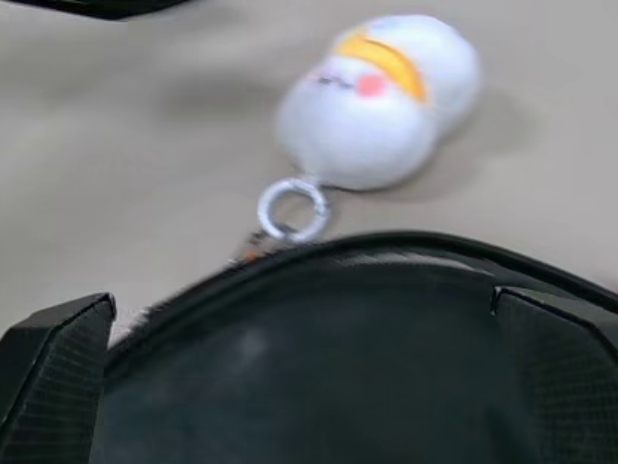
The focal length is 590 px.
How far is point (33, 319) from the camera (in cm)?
8.6
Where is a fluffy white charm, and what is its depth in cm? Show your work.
Location: (363, 121)
Opposite edges: (262, 225), (451, 29)
Size in pixels = sqrt((451 - 262)^2 + (225 - 29)^2) = 272 px
Physical size ≈ 8.9 cm
Distance = focal length * physical size / size in pixels = 590 * 8.9 / 272 = 19.3 cm
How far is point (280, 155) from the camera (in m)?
0.218
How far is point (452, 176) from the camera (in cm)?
19.6
